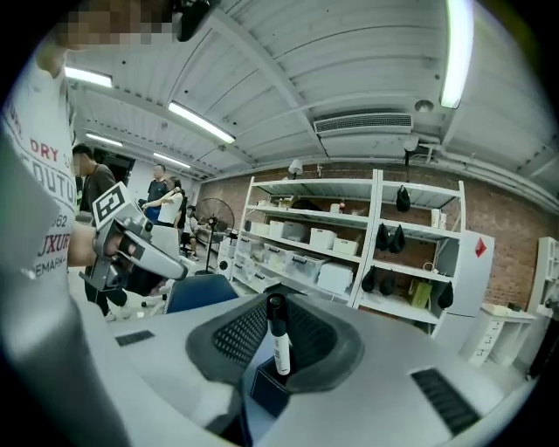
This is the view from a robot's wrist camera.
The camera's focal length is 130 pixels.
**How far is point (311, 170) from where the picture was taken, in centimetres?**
230.8cm

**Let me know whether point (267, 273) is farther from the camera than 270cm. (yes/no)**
no

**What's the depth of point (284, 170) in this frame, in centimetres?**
267.2cm

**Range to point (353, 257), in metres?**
1.208m

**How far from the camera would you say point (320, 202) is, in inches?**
82.6in

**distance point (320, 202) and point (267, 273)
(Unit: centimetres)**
140.6cm

